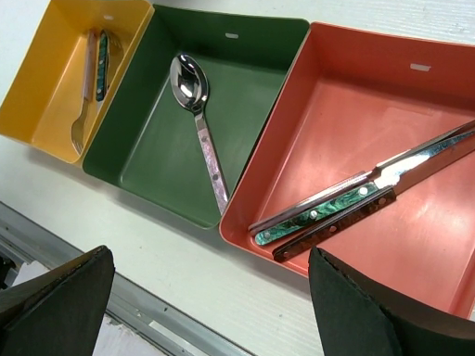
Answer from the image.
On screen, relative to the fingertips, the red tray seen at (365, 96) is higher.
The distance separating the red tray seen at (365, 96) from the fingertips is 26.3 centimeters.
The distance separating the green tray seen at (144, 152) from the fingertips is 30.8 centimeters.
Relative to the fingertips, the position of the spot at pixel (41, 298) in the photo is lower.
